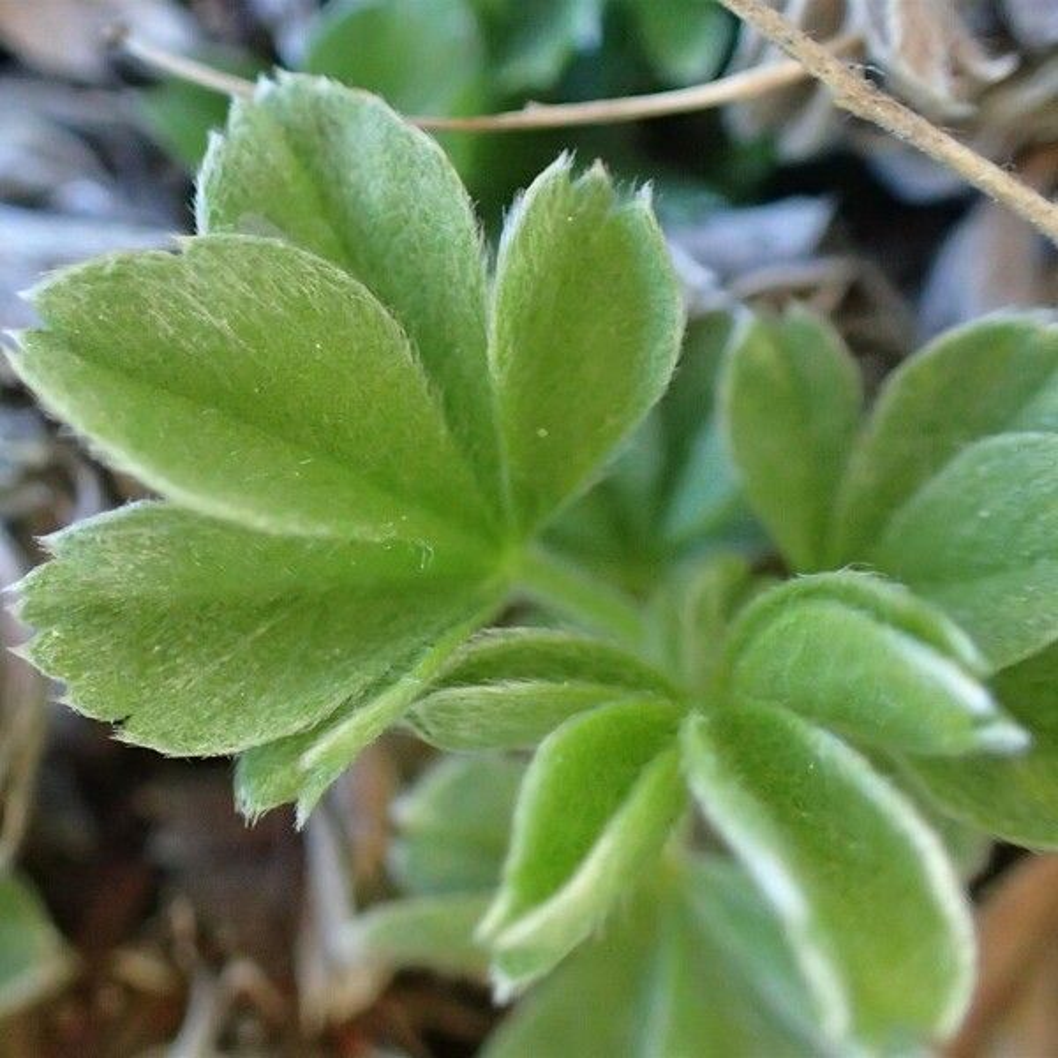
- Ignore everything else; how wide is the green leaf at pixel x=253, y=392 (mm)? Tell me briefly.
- I'd say 8 mm.
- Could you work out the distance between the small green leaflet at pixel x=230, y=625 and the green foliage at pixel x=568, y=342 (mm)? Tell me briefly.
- My estimate is 13 mm.
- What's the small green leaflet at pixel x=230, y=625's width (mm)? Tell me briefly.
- Around 7 mm across.
